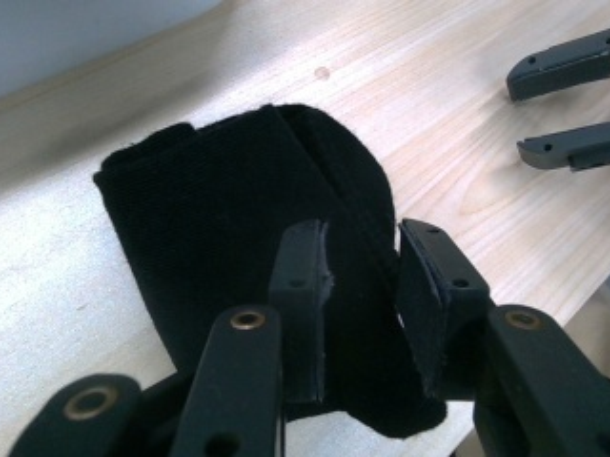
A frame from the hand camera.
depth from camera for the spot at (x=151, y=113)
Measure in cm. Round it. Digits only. 15
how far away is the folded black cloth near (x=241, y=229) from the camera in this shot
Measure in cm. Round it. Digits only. 10
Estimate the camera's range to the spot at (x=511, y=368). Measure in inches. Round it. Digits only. 2
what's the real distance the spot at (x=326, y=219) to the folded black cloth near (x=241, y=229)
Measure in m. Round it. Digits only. 0.02
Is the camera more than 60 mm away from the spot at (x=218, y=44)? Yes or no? Yes
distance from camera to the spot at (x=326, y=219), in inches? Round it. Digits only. 4
